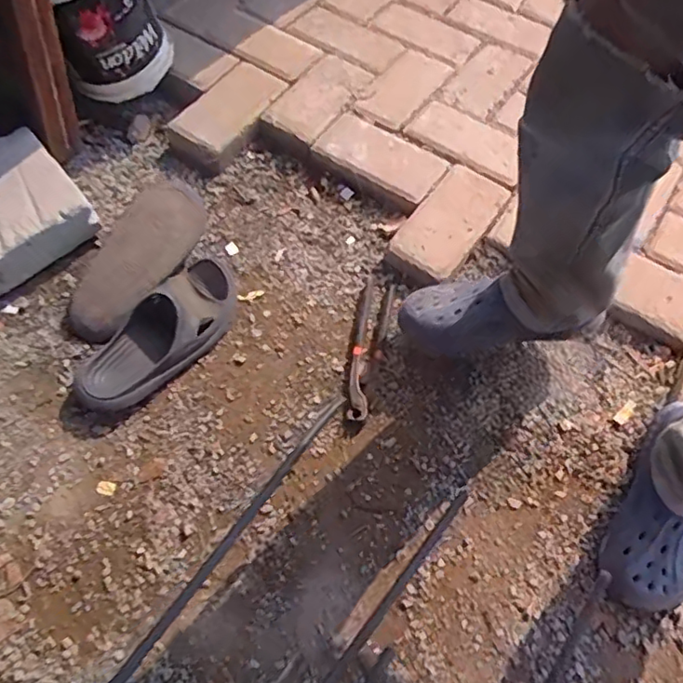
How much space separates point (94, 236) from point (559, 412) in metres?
0.734

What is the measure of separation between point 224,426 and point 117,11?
0.642m

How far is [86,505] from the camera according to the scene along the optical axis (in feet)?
2.504

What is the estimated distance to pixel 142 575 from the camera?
0.727 metres

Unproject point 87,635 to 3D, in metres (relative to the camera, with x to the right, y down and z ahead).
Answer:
(-0.292, 0.337, 0.695)

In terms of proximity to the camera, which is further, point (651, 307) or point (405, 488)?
point (651, 307)

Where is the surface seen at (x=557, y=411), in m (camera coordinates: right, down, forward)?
(0.302, 0.098, 0.847)

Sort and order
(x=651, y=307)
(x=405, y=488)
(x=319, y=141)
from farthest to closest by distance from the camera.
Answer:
(x=319, y=141), (x=651, y=307), (x=405, y=488)

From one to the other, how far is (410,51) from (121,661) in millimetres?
1094

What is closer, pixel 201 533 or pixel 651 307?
pixel 201 533

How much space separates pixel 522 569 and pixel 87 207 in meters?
0.767

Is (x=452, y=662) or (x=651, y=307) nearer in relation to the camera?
(x=452, y=662)

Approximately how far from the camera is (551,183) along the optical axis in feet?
1.856

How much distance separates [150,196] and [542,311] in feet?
1.914

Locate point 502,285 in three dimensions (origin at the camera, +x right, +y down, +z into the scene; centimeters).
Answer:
(20.6, -7.2, 78.0)

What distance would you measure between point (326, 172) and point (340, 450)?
48.4cm

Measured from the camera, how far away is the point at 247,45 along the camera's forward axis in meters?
1.118

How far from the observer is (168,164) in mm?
1020

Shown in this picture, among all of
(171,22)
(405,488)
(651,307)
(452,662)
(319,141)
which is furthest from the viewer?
(171,22)

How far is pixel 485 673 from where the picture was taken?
0.688 metres

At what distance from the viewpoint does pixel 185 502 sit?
773 mm

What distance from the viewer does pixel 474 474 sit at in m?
0.798

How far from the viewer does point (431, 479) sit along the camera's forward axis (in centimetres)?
79.5
